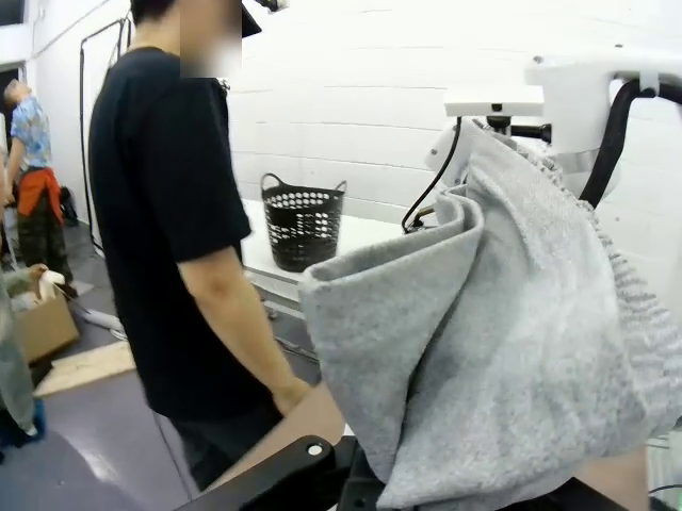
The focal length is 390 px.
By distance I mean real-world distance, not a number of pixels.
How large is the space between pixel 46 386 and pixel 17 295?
2.422 feet

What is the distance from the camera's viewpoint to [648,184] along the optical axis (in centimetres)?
122.7

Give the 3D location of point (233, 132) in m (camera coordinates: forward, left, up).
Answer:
(2.142, 0.631, 0.764)

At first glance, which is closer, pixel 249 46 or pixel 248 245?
pixel 248 245

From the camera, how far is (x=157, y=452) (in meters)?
1.383

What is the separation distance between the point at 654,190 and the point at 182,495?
2.271 metres

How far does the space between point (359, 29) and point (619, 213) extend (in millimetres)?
1445

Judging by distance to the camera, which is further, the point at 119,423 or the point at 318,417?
the point at 119,423

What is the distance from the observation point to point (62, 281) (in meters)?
2.119

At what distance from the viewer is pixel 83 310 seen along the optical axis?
2125mm

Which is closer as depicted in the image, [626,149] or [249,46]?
[626,149]

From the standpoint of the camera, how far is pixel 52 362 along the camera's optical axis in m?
1.735

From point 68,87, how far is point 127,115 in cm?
381.9

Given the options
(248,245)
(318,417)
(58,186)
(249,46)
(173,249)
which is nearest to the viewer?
(173,249)

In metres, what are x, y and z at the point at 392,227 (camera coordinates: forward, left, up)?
(1.368, -0.187, 0.122)

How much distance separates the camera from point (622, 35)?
1.077 meters

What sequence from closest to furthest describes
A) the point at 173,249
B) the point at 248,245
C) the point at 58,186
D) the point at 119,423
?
1. the point at 173,249
2. the point at 248,245
3. the point at 119,423
4. the point at 58,186

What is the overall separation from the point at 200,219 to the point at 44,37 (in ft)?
15.970

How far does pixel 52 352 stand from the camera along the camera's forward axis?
1802 mm

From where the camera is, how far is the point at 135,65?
0.402m

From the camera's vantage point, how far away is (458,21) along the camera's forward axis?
1.391 m

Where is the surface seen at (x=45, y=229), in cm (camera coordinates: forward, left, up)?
(239.0, 231.0, 25.1)

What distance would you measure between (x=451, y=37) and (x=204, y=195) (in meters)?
1.483
